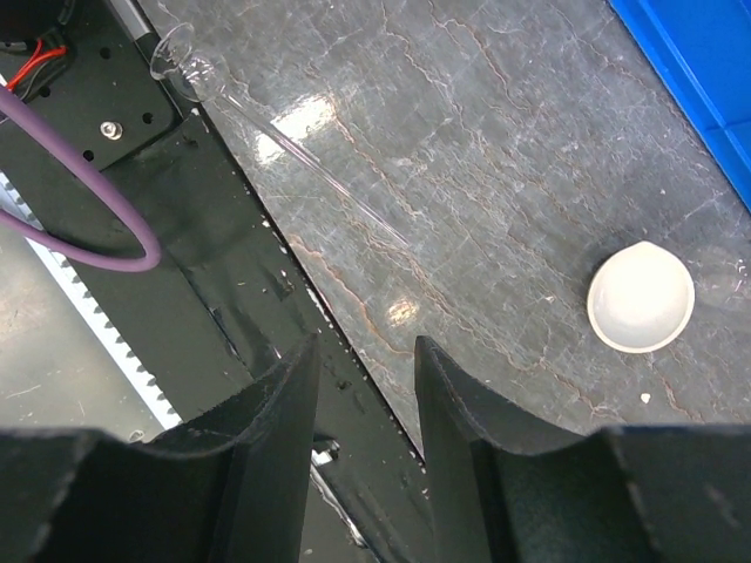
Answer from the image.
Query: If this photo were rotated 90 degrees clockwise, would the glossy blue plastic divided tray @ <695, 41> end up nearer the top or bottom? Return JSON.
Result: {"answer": "bottom"}
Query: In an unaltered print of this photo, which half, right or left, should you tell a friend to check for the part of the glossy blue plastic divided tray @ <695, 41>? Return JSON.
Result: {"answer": "right"}
